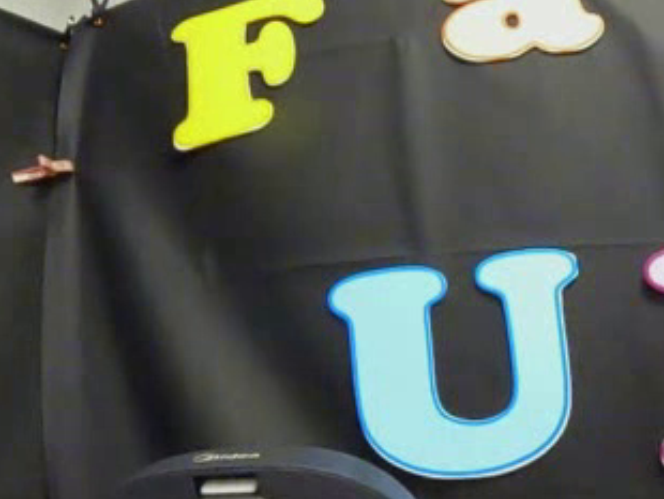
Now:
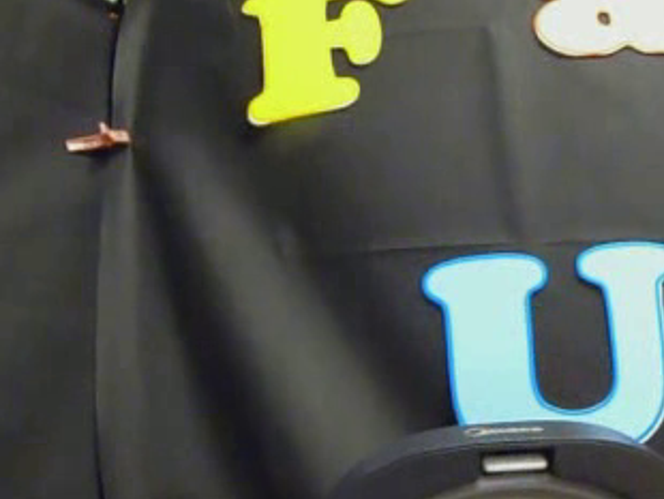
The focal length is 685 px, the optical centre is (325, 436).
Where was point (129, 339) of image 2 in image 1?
[73, 356]
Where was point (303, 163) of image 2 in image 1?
[225, 185]
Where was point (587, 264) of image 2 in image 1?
[486, 273]
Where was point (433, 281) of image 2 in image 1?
[338, 296]
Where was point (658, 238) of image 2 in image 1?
[559, 244]
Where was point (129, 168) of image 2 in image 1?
[73, 195]
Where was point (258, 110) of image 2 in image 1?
[181, 136]
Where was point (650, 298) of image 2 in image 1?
[549, 306]
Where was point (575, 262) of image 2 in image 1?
[474, 272]
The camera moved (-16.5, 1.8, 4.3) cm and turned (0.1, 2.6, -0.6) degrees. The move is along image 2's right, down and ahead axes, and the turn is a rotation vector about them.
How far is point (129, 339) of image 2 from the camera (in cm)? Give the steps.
Same point in image 1: (73, 356)
Lens distortion: too large to triangulate
Depth by eye ≈ 101.4 cm
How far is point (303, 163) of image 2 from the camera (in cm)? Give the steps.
Same point in image 1: (225, 185)
Lens distortion: too large to triangulate
Depth by eye ≈ 93.2 cm
